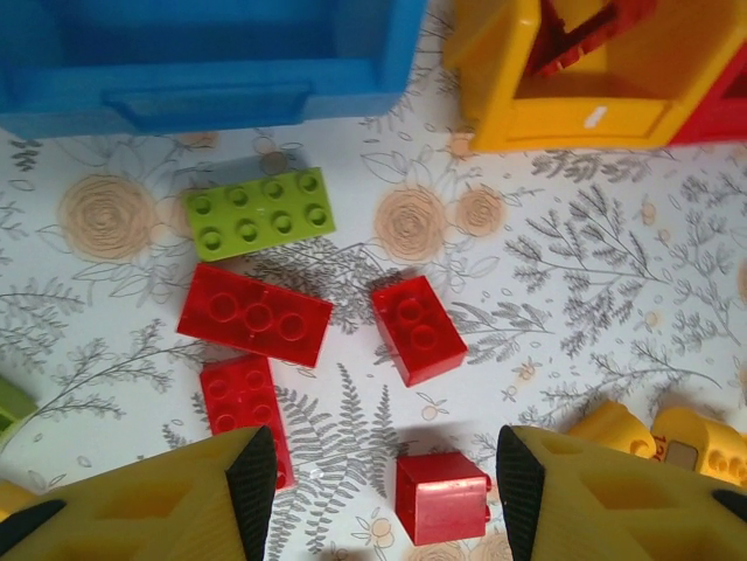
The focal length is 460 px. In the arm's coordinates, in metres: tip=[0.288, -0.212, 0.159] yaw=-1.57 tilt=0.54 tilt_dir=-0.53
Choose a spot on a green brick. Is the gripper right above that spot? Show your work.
Green brick: pixel (248, 216)
Spot straight below the gripper: (306, 358)
Error right in the picture ≈ -0.026 m
Error up in the picture ≈ 0.065 m
Picture right, in the arm's axes = (cos(yaw), sin(yaw)) = (cos(-1.57), sin(-1.57)) = (0.001, -1.000)
Picture up, in the arm's axes = (-sin(yaw), cos(yaw)) = (1.000, 0.001)
Move = error right · picture right + error up · picture up = -0.026 · (0.001, -1.000) + 0.065 · (1.000, 0.001) = (0.065, 0.026) m
Goal = tip + move = (0.288, -0.212) + (0.065, 0.026) = (0.353, -0.186) m
Distance to move = √(0.065² + 0.026²) = 0.070 m
Lined up (within 0.02 m)? 0.070 ≥ 0.02, so no
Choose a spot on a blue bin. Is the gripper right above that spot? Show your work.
Blue bin: pixel (138, 82)
Spot straight below the gripper: (306, 358)
Error right in the picture ≈ -0.064 m
Error up in the picture ≈ 0.107 m
Picture right, in the arm's axes = (cos(yaw), sin(yaw)) = (cos(-1.57), sin(-1.57)) = (0.001, -1.000)
Picture up, in the arm's axes = (-sin(yaw), cos(yaw)) = (1.000, 0.001)
Move = error right · picture right + error up · picture up = -0.064 · (0.001, -1.000) + 0.107 · (1.000, 0.001) = (0.107, 0.064) m
Goal = tip + move = (0.288, -0.212) + (0.107, 0.064) = (0.395, -0.148) m
Distance to move = √(0.107² + 0.064²) = 0.125 m
Lined up (within 0.02 m)? 0.125 ≥ 0.02, so no
